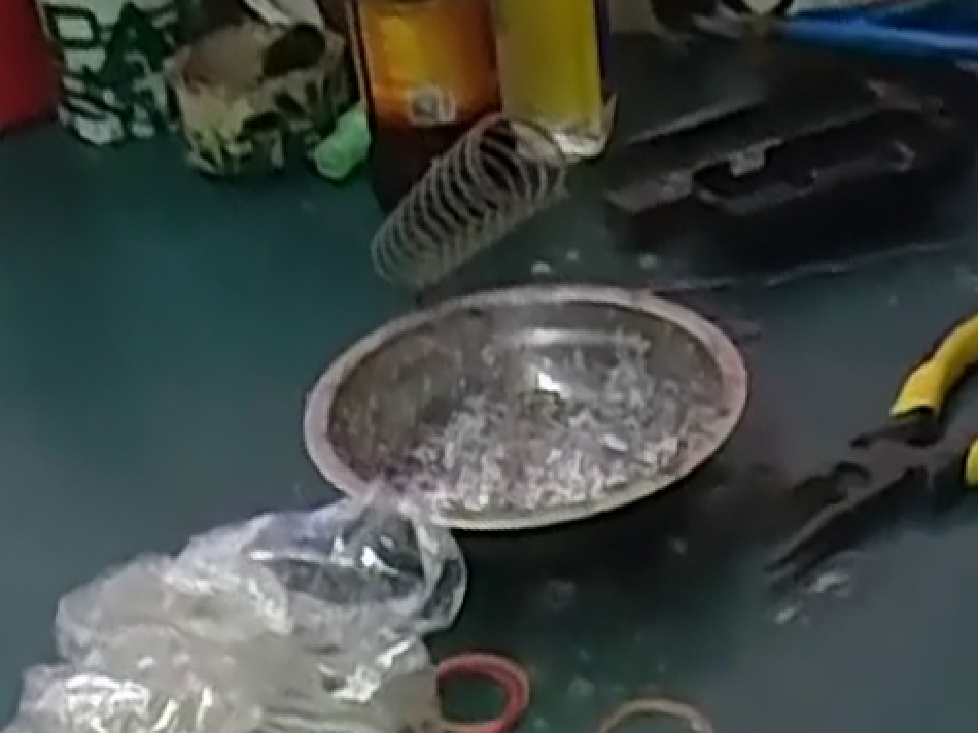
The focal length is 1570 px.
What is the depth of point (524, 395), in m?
0.456
